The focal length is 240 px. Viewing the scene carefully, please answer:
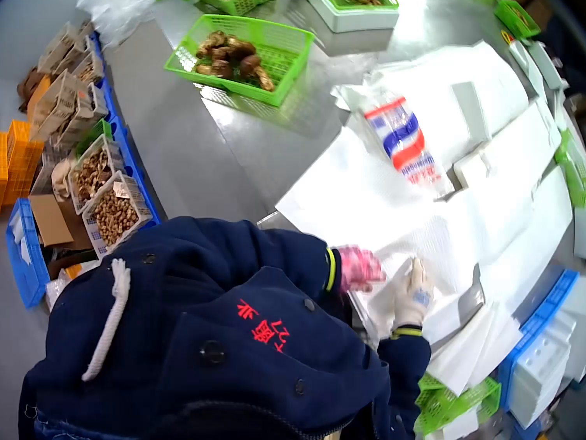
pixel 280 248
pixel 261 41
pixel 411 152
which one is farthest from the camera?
pixel 261 41

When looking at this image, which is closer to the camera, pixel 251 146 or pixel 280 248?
pixel 280 248

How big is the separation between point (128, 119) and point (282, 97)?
5.530ft

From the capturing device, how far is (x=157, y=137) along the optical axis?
4.676ft

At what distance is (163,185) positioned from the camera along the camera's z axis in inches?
55.28

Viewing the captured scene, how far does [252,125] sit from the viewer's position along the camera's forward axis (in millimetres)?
565

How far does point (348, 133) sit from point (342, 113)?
0.06 m

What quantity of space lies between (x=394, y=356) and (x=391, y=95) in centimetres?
55.5

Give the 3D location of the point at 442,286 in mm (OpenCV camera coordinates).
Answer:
(363, 150, 476)

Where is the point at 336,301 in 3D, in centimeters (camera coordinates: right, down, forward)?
(10.9, 19.8, 55.7)

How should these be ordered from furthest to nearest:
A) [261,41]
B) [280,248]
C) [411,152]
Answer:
[261,41] > [411,152] > [280,248]

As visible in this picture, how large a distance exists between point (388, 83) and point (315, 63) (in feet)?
0.67

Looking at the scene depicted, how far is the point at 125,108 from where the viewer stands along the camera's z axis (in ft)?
4.84

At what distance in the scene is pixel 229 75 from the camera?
521mm

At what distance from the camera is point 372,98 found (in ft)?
1.62

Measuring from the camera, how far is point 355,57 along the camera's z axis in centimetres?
54.5

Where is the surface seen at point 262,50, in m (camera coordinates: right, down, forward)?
(-0.075, -0.486, 0.550)

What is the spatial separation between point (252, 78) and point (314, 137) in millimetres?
231

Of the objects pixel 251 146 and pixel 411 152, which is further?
pixel 251 146

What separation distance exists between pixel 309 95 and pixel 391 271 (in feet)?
1.56

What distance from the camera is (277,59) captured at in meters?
0.55

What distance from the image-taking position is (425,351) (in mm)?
363
